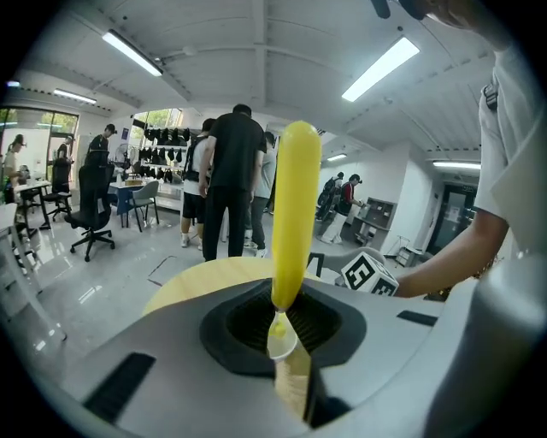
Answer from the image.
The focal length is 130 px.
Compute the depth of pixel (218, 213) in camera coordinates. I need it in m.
Depth: 1.043 m.
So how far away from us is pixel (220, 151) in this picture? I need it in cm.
About 90.5 cm from the camera.
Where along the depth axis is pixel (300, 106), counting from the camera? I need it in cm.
Roughly 229.3 cm.
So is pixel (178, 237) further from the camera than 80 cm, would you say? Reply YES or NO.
YES
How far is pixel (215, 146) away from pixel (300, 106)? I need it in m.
Estimated: 2.527 m.
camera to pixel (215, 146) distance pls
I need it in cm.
Estimated at 90.8 cm.
